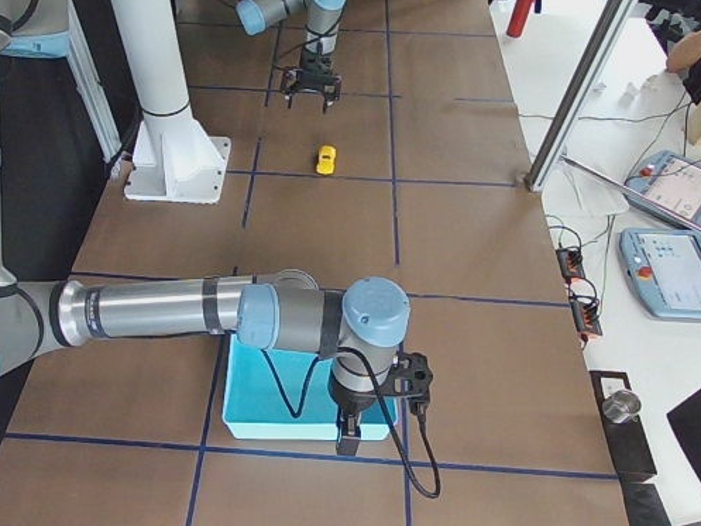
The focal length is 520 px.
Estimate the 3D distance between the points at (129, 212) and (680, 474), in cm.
142.8
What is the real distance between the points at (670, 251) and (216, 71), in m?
1.494
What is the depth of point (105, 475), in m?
0.994
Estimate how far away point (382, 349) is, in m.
0.589
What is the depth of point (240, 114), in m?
1.636
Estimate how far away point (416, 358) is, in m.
0.712
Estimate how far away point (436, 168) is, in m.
1.495
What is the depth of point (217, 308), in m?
0.711
